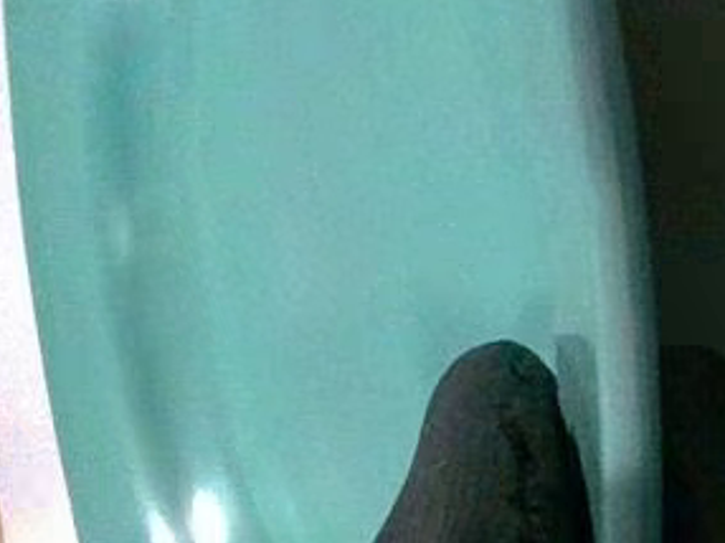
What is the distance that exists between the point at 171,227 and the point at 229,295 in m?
0.025

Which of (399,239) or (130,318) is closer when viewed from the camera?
(399,239)

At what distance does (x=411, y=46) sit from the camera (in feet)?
0.404

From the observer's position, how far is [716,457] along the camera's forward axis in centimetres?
7.0

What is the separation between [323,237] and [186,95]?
0.061 metres

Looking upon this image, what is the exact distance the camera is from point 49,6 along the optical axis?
0.218 m

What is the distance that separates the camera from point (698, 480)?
0.068m

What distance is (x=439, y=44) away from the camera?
11.7 cm

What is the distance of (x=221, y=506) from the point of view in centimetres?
21.5

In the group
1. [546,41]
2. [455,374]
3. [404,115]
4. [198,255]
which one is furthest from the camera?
[198,255]

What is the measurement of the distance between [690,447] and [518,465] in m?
0.013

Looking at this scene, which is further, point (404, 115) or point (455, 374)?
point (404, 115)

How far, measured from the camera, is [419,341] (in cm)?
13.5

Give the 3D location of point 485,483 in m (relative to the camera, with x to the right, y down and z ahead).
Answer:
(0.008, 0.015, 0.070)

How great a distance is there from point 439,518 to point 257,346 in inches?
5.21

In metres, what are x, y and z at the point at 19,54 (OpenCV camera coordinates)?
(-0.071, -0.045, 0.226)

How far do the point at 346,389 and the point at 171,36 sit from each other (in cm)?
8.3

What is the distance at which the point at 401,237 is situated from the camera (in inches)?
5.33

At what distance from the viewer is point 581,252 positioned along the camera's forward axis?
6.3cm

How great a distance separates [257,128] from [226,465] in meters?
0.075

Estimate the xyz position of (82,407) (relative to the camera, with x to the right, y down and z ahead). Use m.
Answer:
(-0.062, 0.030, 0.238)

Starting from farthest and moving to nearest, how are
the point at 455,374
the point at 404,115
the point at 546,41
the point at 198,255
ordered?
the point at 198,255, the point at 404,115, the point at 455,374, the point at 546,41

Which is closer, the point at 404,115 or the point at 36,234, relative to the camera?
the point at 404,115
